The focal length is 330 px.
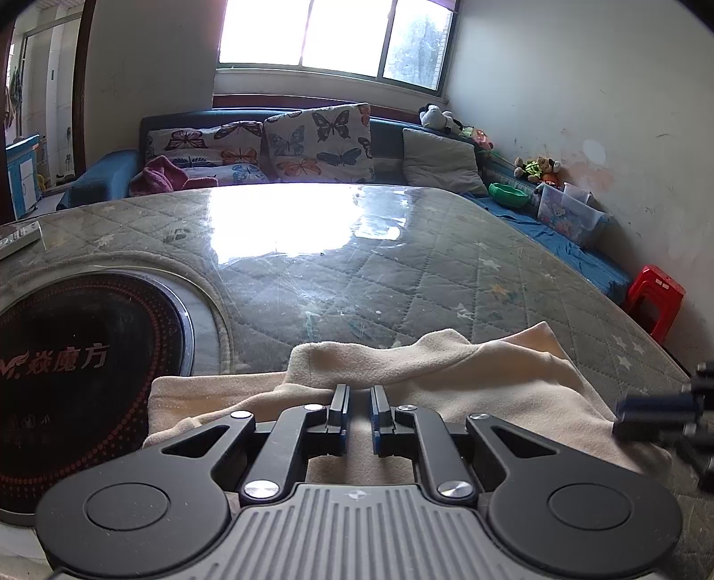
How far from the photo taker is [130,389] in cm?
15.9

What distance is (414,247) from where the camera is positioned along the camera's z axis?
0.363 m

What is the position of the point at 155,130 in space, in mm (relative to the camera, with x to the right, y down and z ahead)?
(-1007, -909, 1231)

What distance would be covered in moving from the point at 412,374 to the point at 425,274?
16.0 cm

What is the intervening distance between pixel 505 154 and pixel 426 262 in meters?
2.430

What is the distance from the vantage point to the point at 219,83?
5.799 feet

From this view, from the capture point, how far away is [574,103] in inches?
59.91

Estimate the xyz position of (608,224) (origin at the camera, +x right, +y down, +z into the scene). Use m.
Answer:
(1.530, -0.552, 1.560)

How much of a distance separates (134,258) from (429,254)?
0.307 meters

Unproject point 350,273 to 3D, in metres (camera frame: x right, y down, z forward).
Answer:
(-0.007, -0.037, 0.295)

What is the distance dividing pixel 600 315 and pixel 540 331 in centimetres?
17.5

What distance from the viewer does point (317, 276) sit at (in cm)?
28.1

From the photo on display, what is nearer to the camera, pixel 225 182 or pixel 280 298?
pixel 280 298

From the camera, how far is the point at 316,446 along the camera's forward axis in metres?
0.099

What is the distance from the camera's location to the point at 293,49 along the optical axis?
6.303 feet

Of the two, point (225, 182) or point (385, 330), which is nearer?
point (385, 330)

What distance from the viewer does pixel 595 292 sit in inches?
14.77

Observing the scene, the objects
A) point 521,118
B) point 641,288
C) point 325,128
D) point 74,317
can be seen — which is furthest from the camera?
point 521,118

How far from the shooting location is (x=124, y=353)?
17.9 cm

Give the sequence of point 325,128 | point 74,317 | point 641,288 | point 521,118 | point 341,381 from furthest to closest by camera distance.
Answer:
point 521,118, point 325,128, point 641,288, point 74,317, point 341,381

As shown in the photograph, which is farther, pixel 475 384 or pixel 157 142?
pixel 157 142

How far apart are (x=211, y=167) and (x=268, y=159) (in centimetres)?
32.5

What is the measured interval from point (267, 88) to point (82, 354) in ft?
8.150
